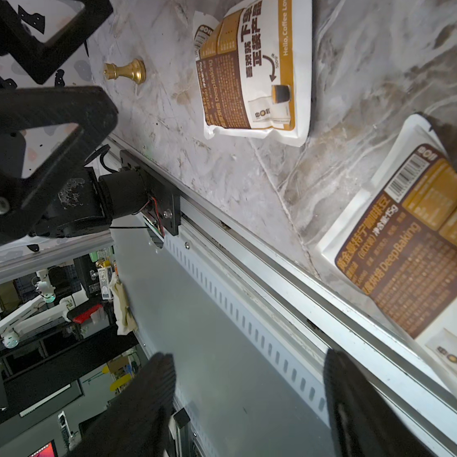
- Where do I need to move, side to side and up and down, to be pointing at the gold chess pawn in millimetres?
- 163 millimetres left and 74 millimetres up.
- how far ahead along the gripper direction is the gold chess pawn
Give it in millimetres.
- About 327 millimetres.
